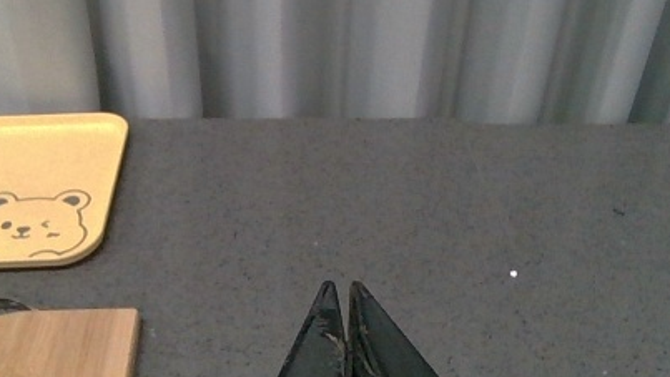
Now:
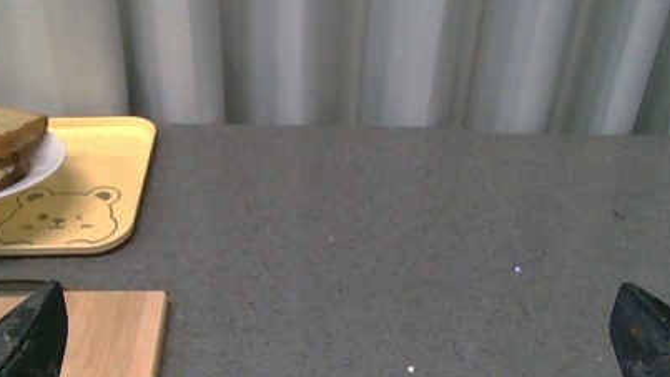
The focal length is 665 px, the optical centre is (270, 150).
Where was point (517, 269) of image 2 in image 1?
[514, 274]
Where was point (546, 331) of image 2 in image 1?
[546, 343]
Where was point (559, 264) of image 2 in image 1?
[558, 268]
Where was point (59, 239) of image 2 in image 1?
[23, 251]
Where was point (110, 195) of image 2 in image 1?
[79, 199]
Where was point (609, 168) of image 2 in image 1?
[606, 160]
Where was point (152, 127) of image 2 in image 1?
[124, 123]
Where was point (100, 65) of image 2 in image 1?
[68, 59]
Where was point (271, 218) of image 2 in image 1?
[252, 222]
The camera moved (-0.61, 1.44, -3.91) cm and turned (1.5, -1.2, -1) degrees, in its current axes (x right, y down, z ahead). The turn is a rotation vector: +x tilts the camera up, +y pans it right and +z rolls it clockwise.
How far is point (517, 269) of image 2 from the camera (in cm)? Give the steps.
Match in image 1: (514, 274)
Lens distortion: small
Corrected for the turn = (514, 274) rotated by (-1.5, 1.2, 1) degrees = (529, 298)
Parallax in y = 298 - 269 = 29 px
Pixels from centre = 298 - 150 = 148 px
Depth = (focal length · move down - pixels from centre · move ahead) / parallax = (665 · 1.44 - 148 · (-3.91)) / 29 = (957.6 - (-578.68)) / 29 = 1536.28 / 29 = 53.0 cm
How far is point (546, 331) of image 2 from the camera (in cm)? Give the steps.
Match in image 1: (546, 343)
Lens distortion: small
Corrected for the turn = (546, 343) rotated by (-1.5, 1.2, 1) degrees = (561, 369)
Parallax in y = 369 - 331 = 38 px
Pixels from centre = 369 - 150 = 219 px
Depth = (focal length · move down - pixels from centre · move ahead) / parallax = (665 · 1.44 - 219 · (-3.91)) / 38 = (957.6 - (-856.29)) / 38 = 1813.89 / 38 = 47.7 cm
